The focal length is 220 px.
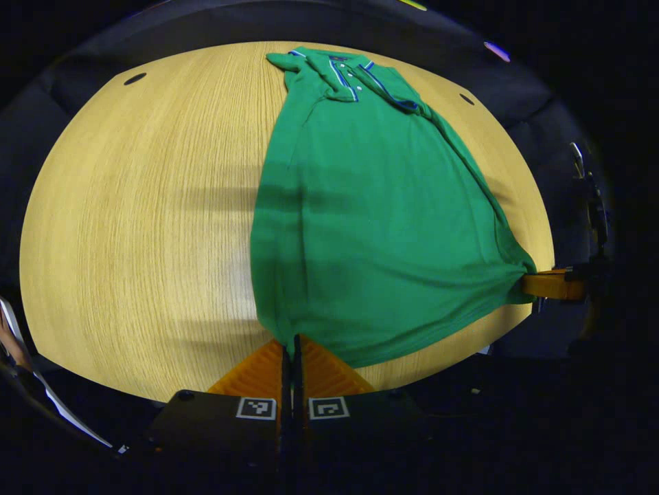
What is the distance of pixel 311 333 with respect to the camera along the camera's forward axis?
0.170 meters

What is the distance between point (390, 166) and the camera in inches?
9.59

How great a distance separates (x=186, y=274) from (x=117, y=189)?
0.497 feet

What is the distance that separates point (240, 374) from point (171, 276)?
12.4cm

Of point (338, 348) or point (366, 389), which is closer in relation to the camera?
point (366, 389)

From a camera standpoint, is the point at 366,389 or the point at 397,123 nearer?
the point at 366,389

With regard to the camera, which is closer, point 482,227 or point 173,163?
point 173,163

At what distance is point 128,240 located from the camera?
14.6cm

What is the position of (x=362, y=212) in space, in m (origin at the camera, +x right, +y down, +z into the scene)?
(0.034, -0.039, 0.215)

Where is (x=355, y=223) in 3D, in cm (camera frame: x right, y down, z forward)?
(2.5, -2.6, 21.0)

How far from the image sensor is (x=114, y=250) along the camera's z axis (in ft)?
0.457

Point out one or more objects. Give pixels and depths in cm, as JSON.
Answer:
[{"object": "wooden counter", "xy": [145, 219], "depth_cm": 15.5}, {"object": "green shirt", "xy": [364, 227], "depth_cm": 21.2}]

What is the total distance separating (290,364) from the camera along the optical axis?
108mm

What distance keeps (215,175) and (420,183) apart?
238mm

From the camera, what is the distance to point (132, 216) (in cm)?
15.1

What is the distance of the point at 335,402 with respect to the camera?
0.066 metres

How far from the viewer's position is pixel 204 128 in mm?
188

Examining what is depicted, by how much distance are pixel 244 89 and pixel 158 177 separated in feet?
0.621
